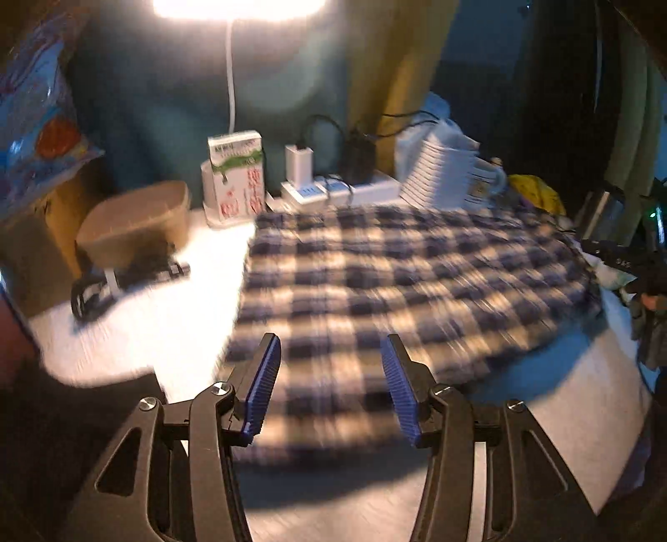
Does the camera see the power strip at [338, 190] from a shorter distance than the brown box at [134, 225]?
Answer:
No.
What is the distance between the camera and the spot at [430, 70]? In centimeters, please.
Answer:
27.9 centimeters.
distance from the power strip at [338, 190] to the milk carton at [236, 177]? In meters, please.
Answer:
0.149 meters.
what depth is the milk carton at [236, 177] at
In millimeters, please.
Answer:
285 millimeters.
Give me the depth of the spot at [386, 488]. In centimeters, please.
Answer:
12.5 centimeters.
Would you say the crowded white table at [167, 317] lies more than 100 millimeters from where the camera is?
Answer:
Yes.
